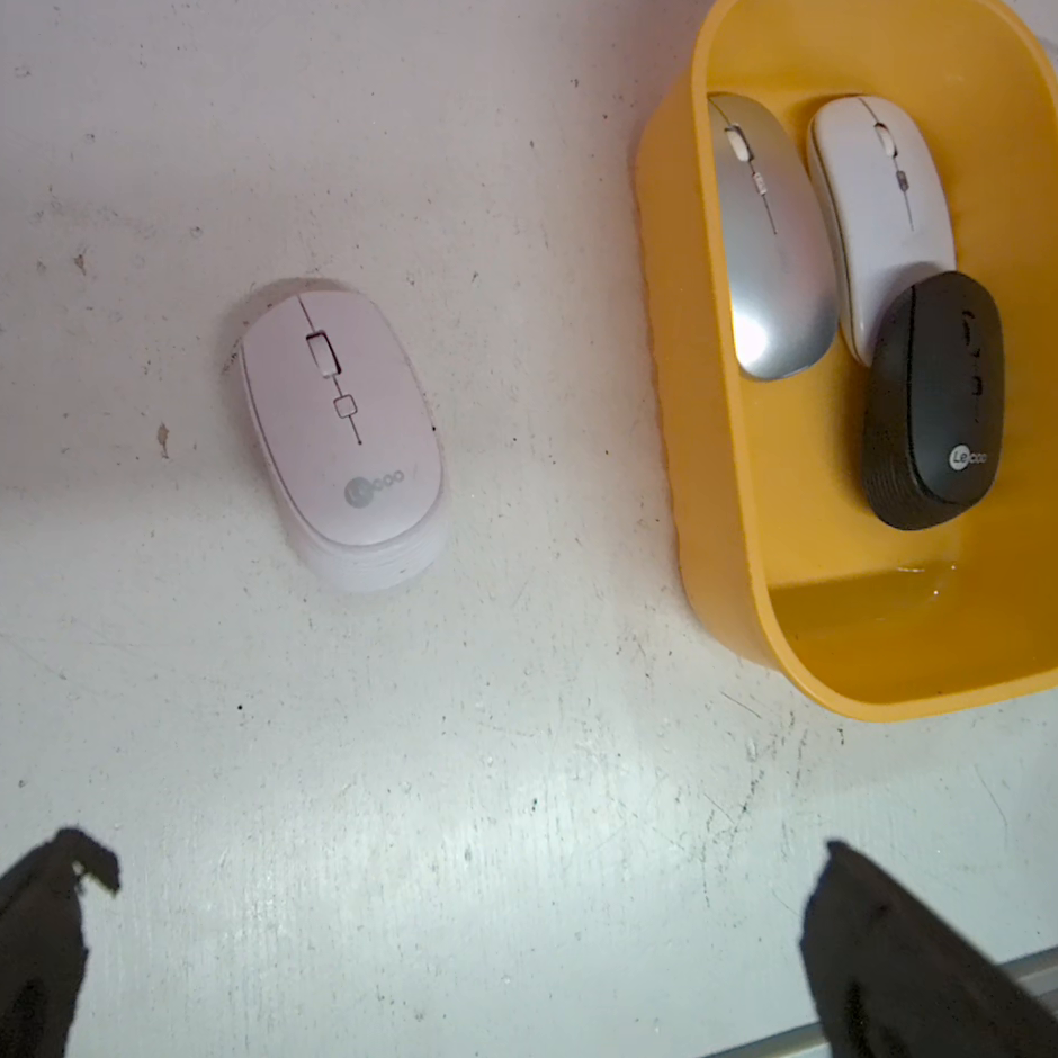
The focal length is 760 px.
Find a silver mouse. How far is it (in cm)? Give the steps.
Pixel: (770, 248)
Edge pixels: (760, 109), (792, 375)
Apparent size = √((792 - 760)² + (375 - 109)²) = 268 px
Real size ≈ 10.1 cm
Depth = focal length × real size / apparent size = 760 × 10.1 / 268 = 28.6 cm
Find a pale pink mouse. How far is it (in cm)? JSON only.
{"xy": [342, 435], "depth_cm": 24.7}
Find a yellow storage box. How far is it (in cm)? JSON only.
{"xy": [926, 633], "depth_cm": 30.4}
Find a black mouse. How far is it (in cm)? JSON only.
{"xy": [932, 399], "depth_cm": 29.3}
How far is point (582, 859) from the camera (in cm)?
28.3
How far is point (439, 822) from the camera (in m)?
0.271
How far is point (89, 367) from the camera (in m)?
0.257
